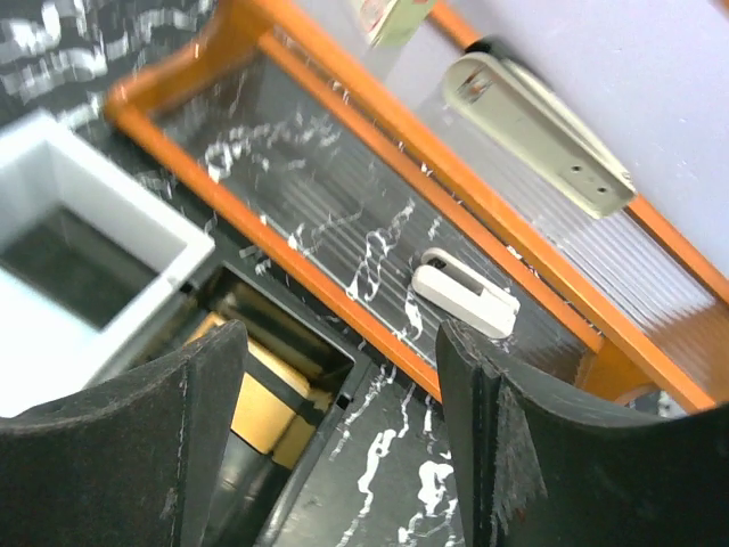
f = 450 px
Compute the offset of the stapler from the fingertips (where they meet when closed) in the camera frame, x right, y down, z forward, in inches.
(4.8, -4.5, 6.0)
